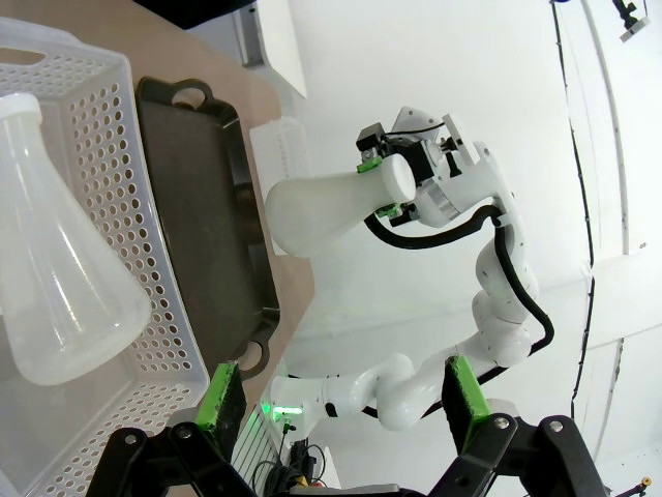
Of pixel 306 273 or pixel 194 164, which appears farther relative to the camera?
pixel 306 273

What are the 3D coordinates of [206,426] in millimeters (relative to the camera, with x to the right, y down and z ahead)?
(-35, 48, 93)

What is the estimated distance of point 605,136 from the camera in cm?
144.5

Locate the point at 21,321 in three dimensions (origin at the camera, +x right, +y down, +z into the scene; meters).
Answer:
(-0.166, 0.036, 0.150)

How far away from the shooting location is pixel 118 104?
0.792ft

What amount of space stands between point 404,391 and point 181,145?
812mm

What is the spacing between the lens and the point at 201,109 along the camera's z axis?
508 mm

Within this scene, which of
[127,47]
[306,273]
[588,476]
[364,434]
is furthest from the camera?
[364,434]

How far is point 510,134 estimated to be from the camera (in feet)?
4.92

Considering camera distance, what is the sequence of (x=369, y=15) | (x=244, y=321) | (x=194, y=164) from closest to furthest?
(x=194, y=164), (x=244, y=321), (x=369, y=15)

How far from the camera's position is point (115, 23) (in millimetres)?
317

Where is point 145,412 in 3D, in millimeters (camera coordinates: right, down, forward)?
(-151, 129, 261)

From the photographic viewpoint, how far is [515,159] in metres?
1.53

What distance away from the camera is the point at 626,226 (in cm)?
154.7

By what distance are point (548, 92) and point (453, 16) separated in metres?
0.56

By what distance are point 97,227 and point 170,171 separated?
16.6 centimetres

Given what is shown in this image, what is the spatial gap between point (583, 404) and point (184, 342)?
250.2cm

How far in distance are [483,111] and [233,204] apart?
133.9 cm

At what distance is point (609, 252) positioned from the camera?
63.08 inches

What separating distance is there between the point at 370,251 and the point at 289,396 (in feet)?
2.85

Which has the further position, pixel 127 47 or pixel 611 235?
pixel 611 235

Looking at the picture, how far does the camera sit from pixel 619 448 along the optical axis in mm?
1950

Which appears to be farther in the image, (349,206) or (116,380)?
(349,206)
